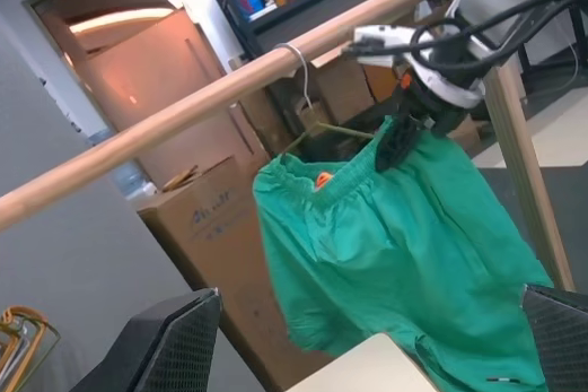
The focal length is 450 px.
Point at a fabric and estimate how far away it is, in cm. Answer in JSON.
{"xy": [409, 253], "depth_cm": 49.6}
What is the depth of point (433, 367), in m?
0.534
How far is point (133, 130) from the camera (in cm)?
39.4
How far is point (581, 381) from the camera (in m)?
0.082
